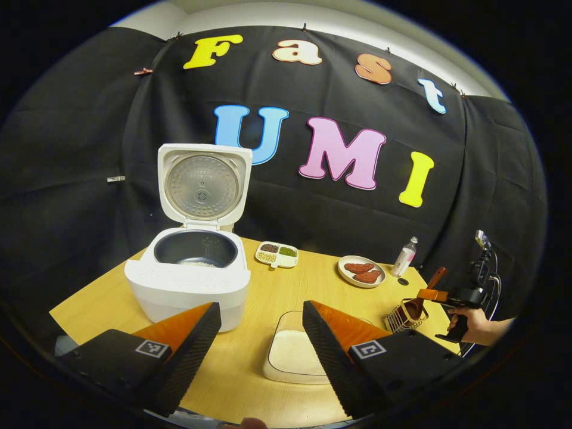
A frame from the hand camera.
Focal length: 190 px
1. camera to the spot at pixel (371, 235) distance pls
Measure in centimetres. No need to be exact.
86 centimetres, roughly.
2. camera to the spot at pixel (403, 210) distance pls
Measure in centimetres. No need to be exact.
82 centimetres, roughly.
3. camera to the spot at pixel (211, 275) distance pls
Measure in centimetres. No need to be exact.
28 centimetres, roughly.
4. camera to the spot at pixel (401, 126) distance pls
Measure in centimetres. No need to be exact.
69 centimetres, roughly.
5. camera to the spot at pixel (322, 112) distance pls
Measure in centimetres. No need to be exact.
70 centimetres, roughly.
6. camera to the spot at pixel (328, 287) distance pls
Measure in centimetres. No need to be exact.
58 centimetres, roughly.
